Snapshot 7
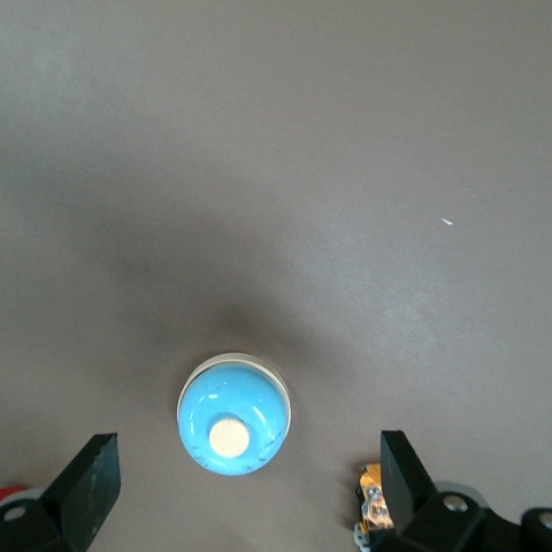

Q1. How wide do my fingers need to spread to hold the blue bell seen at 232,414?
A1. 6.1 cm

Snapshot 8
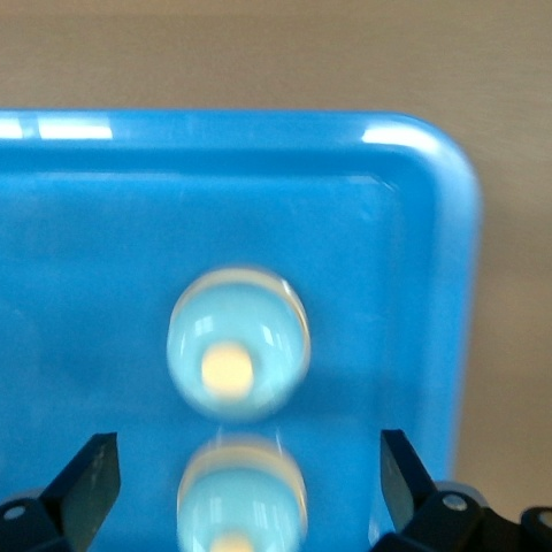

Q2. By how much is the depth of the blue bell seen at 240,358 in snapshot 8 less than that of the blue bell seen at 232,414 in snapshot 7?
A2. 5.6 cm

